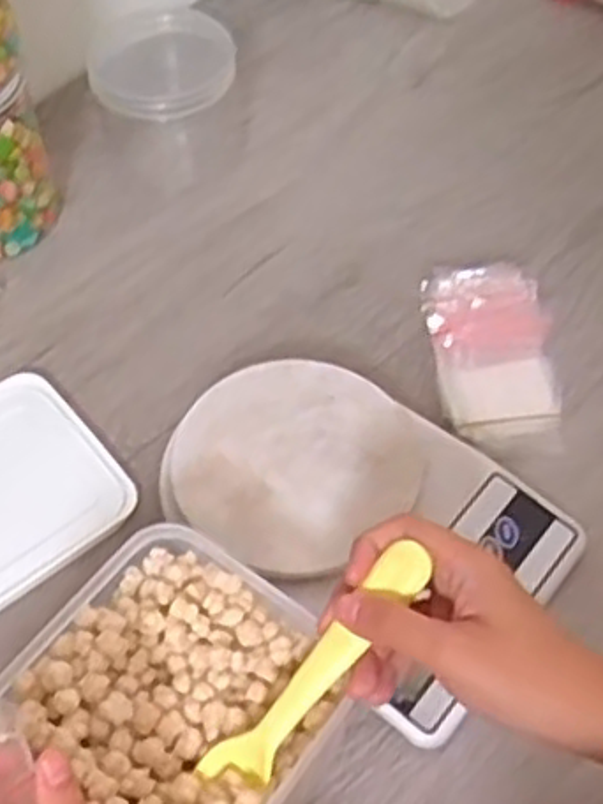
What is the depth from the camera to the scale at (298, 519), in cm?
55.1
